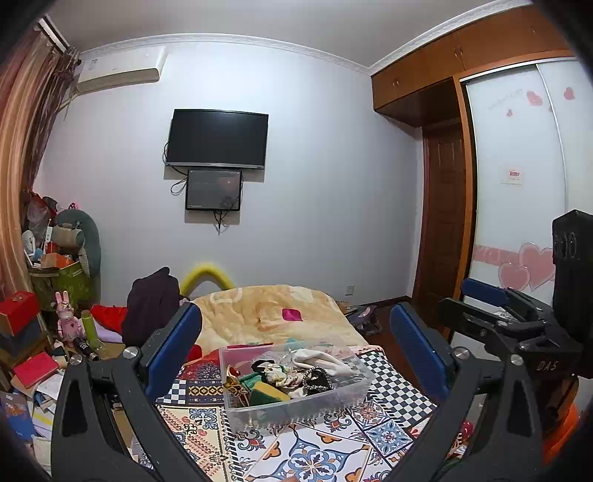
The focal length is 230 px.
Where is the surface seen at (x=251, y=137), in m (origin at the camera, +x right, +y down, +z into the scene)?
(-0.336, -0.740, 1.523)

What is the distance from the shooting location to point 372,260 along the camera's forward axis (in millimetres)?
2149

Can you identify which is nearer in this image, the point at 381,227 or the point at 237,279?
the point at 237,279

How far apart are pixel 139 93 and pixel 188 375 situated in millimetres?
1943

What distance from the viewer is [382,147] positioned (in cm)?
202.8

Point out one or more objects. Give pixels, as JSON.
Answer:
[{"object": "clear plastic bin", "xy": [297, 402]}, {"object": "wardrobe", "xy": [519, 186]}]

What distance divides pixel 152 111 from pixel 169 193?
2.265 ft

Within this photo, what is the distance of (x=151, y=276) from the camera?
3.190 ft

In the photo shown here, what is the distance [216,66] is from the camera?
4.530ft

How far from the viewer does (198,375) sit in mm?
438

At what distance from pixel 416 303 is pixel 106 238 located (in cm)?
307.0

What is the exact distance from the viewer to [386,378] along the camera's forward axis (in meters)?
0.40

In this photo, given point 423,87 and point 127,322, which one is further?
point 423,87

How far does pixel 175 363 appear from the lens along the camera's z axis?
7.9cm

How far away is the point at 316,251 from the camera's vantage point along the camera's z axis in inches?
75.37

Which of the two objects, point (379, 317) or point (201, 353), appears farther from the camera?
point (379, 317)

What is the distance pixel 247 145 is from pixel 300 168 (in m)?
0.46

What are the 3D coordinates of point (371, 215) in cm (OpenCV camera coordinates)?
(70.1, -22.5, 206.8)
